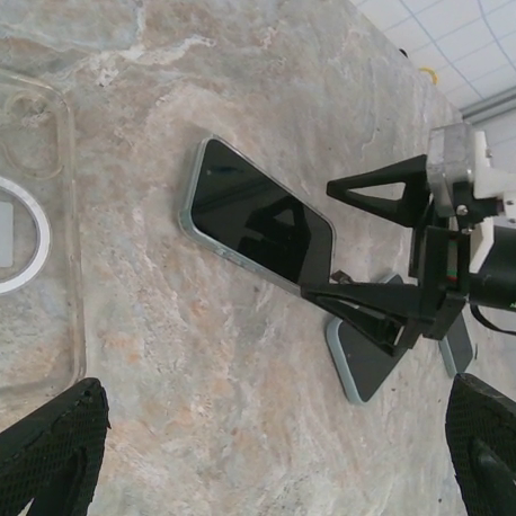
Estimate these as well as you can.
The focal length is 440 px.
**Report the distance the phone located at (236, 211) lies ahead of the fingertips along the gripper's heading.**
20.1 cm

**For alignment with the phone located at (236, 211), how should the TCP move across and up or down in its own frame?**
2.6 cm left; 4.0 cm down

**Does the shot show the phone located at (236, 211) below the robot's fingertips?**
no

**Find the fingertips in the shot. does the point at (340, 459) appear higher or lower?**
lower

